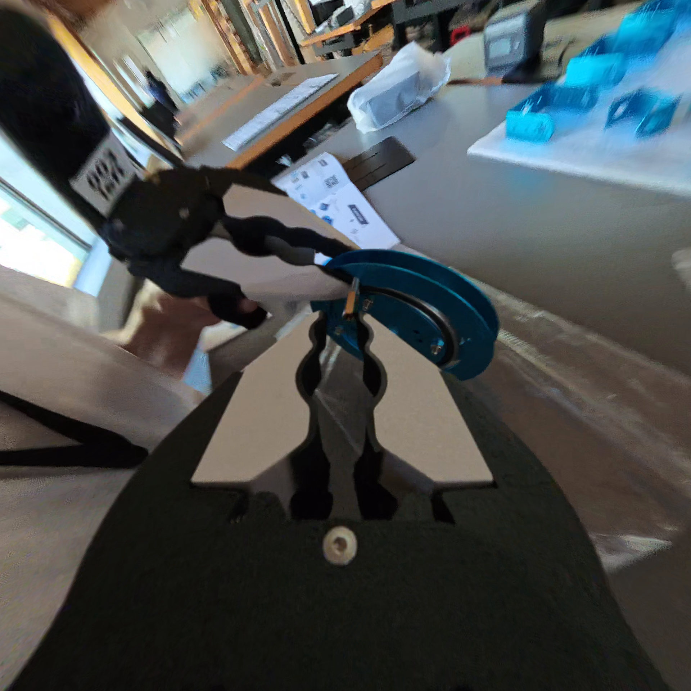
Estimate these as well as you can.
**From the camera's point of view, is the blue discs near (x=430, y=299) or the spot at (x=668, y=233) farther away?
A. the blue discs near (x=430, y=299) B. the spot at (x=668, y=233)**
B

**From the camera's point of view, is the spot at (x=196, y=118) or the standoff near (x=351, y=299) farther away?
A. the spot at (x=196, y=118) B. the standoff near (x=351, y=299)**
A

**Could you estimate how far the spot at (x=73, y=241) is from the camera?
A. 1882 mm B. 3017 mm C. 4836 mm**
B

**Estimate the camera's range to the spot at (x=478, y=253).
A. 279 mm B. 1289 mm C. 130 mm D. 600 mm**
A

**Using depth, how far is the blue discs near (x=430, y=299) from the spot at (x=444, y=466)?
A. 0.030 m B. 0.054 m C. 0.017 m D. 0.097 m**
D

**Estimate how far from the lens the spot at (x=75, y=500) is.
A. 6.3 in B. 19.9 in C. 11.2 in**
A

